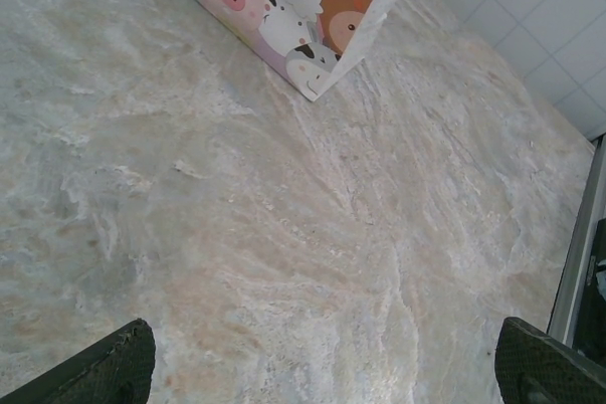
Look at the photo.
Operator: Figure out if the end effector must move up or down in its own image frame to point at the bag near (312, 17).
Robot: Up
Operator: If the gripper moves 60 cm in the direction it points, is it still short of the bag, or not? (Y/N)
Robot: N
